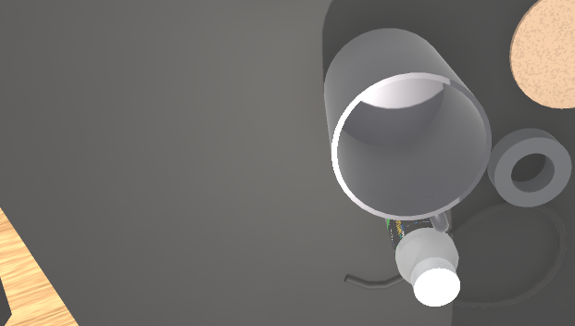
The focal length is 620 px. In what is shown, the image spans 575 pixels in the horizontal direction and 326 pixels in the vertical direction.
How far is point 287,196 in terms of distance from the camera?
48.6 centimetres

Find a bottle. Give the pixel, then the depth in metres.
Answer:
(425, 259), 0.403 metres

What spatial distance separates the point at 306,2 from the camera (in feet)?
1.40

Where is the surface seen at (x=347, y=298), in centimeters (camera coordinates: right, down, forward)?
(5.1, 11.6, 52.5)

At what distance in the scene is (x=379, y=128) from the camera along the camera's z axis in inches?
18.02

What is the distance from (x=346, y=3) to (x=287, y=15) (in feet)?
0.14

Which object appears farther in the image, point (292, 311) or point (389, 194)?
point (292, 311)

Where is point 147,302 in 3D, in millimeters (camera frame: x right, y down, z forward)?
(-120, 119, 529)

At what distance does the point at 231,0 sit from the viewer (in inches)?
16.78

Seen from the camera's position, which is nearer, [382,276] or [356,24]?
[356,24]

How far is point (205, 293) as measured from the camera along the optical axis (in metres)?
0.53

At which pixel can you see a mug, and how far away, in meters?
(403, 128), 0.457 meters

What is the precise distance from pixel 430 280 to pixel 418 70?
0.14 metres

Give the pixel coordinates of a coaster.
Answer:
(573, 45)

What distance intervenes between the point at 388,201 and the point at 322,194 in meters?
0.11

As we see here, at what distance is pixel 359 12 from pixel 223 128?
5.10 inches

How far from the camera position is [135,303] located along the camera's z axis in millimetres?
530

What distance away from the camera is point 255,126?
46.3 cm

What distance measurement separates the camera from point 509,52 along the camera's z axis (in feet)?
1.43
